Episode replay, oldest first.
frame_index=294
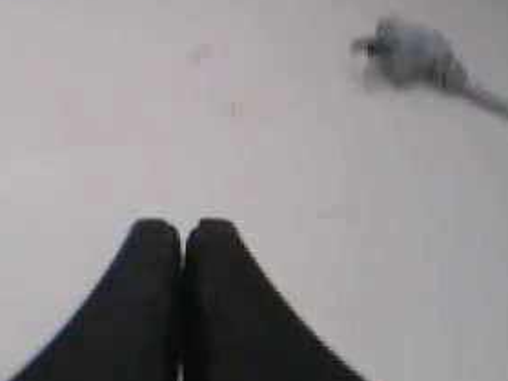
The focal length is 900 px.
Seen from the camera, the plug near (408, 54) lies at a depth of 52.6 cm.
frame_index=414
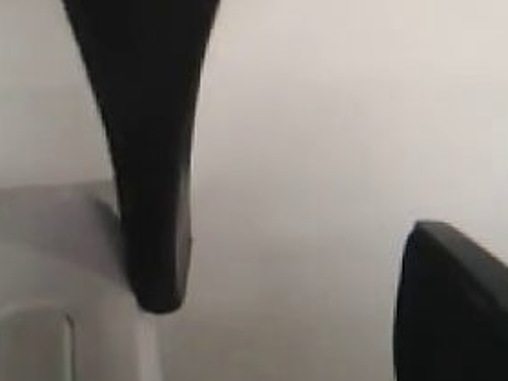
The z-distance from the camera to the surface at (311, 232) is 17.8 cm.
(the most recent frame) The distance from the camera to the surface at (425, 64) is 19.4 cm.
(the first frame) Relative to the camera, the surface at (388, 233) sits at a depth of 43.4 cm.
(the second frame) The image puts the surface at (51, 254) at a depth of 14.7 cm.
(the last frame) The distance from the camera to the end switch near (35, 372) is 13.9 cm.
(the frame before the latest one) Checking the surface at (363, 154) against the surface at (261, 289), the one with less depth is the surface at (261, 289).
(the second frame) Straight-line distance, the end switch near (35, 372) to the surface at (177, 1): 6.5 cm.
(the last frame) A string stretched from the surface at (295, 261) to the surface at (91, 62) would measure 7.6 cm.
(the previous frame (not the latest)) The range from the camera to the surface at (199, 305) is 9.6 cm.
